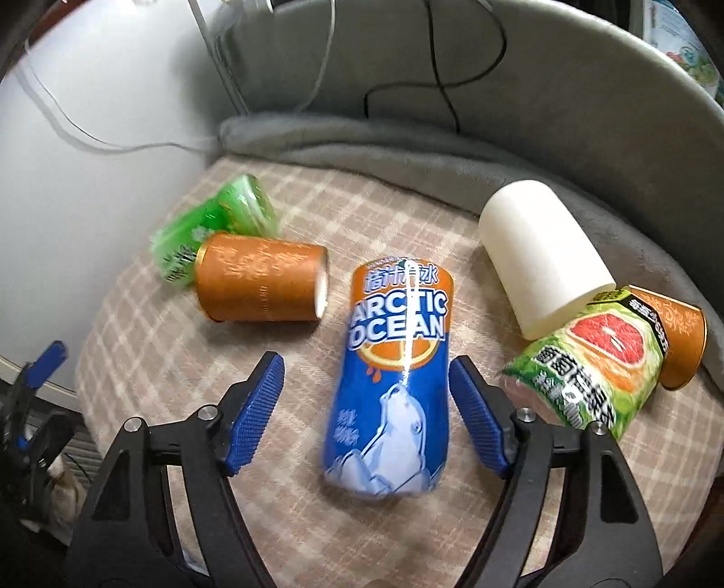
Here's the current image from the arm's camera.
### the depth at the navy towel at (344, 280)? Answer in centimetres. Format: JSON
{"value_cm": null}

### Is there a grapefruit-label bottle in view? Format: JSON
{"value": true}

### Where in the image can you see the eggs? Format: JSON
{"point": null}

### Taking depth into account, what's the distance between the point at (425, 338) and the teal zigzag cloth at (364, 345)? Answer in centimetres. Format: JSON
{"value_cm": null}

